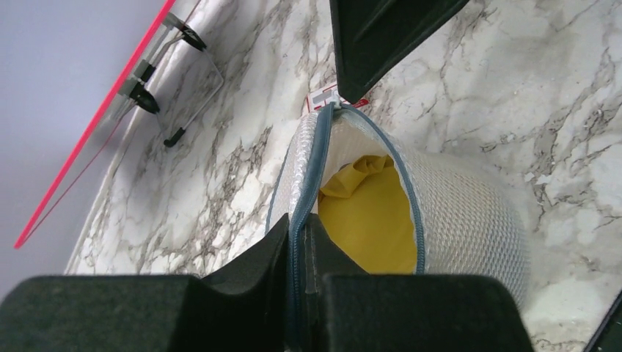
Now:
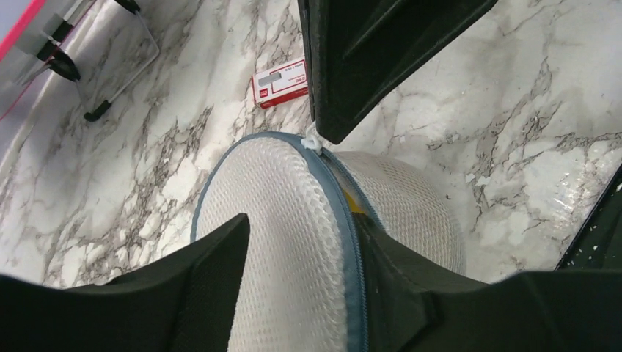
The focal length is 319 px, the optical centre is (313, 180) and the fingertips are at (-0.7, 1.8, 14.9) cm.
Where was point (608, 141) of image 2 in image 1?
out of view
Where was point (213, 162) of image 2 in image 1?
[274, 176]
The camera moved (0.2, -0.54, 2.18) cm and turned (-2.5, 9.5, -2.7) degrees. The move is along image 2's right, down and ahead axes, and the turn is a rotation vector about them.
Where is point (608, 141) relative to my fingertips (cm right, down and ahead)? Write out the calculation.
Same point in image 1: out of view, so can't triangulate
Depth by eye ~ 23.8 cm
Right of the camera ~ 22.3 cm
Down from the camera ~ -2.9 cm
From the fingertips = (right, down, depth) - fingertips = (22.3, -2.9, 23.8) - (-0.7, 1.8, 14.9) = (23.0, -4.7, 8.9) cm
Between the fingers? no
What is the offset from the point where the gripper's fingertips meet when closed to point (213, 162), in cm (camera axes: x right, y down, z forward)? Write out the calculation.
Same point in image 1: (274, 176)
Lens distortion: small
With the camera's turn undone = (274, 176) rotated by (2.5, -9.5, 2.7) degrees = (219, 158)
Disparity in x = 219 - 213 = 6 px, too small to triangulate
Depth by eye ~ 37.3 cm
Right of the camera = (x - centre x) * depth / focal length = (213 - 313) * 37.3 / 319 = -11.7 cm
Down from the camera = (y - centre y) * depth / focal length = (162 - 180) * 37.3 / 319 = -2.1 cm
From the fingertips = (right, down, depth) - fingertips = (-11.7, -2.1, 37.3) - (-0.7, 1.8, 14.9) = (-11.0, -3.9, 22.4) cm
Between the fingers? no
